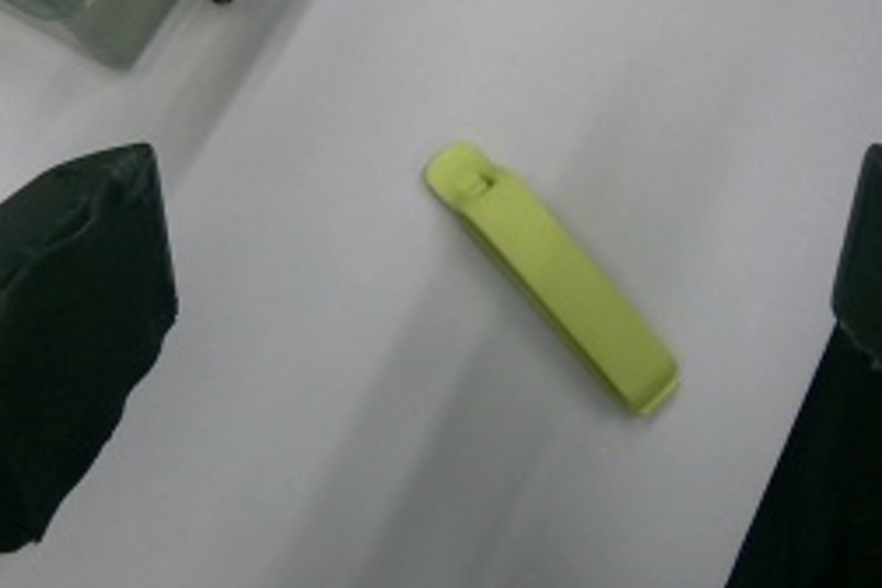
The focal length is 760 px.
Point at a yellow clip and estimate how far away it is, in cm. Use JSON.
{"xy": [519, 236], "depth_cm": 15.1}
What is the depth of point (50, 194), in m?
0.08
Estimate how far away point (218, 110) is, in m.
0.16
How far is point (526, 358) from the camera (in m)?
0.16
